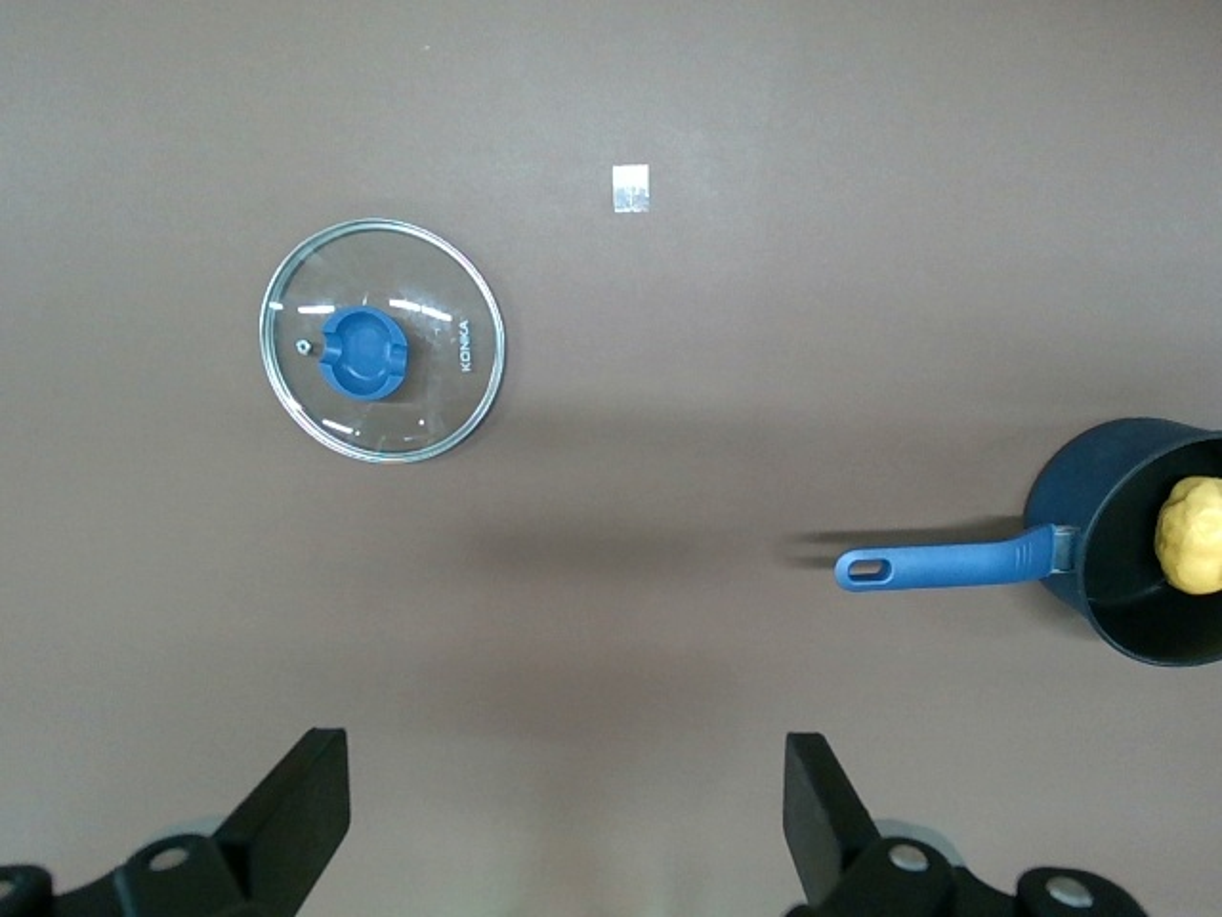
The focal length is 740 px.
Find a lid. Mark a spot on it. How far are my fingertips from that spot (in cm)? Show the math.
Where the fingertips would meet: at (570, 746), depth ≈ 16.4 cm
Lid: at (382, 362), depth ≈ 48.9 cm
Forward = object depth - fingertip depth = 48.9 - 16.4 = 32.5 cm
Right of the fingertips ≈ -14.5 cm
Down from the fingertips ≈ -13.2 cm
Distance = √(forward² + right² + down²) = √(32.5² + (-14.5)² + (-13.2)²) = 38.0 cm
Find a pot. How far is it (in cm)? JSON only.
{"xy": [1127, 610], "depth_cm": 56.3}
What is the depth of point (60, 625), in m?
0.576
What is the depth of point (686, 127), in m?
0.496
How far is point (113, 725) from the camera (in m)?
0.599
